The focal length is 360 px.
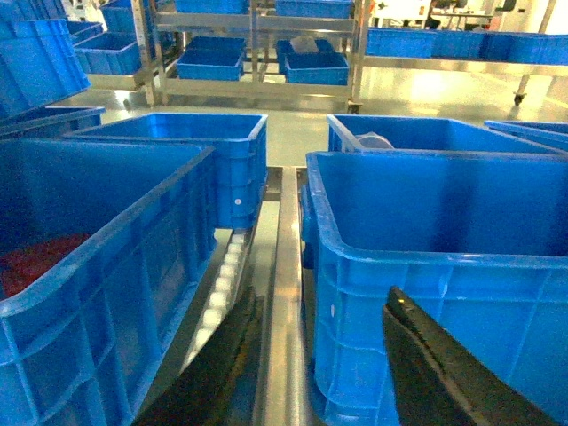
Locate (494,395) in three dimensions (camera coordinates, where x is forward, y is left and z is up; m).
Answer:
(0.065, -0.037, -0.032)

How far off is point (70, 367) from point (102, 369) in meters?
0.034

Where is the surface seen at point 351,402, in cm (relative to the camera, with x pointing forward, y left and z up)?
(27.6, -4.5, -14.0)

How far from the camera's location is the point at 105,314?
24.9 centimetres

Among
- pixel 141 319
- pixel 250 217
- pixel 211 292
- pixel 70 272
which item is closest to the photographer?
pixel 70 272

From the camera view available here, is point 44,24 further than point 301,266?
Yes

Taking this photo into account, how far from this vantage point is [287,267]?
0.517 meters

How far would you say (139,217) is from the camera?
0.298 metres

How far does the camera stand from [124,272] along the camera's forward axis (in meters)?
0.277

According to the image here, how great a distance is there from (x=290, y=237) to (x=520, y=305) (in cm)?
39.0

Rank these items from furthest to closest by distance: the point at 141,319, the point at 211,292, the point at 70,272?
the point at 211,292 > the point at 141,319 > the point at 70,272

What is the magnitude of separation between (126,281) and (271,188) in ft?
2.369

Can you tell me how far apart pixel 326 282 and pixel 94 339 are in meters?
0.160

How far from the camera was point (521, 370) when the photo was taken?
264 millimetres

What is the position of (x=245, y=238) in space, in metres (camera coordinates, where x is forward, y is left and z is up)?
(0.625, 0.081, -0.029)

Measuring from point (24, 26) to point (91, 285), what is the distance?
2.604 ft

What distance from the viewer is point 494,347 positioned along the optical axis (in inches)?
10.01

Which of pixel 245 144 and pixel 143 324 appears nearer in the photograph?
pixel 143 324

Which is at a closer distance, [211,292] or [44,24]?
[211,292]

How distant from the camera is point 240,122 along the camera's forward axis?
945 mm

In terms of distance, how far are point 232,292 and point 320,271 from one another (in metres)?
0.254

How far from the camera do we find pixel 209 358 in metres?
0.073

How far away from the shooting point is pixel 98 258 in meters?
0.237
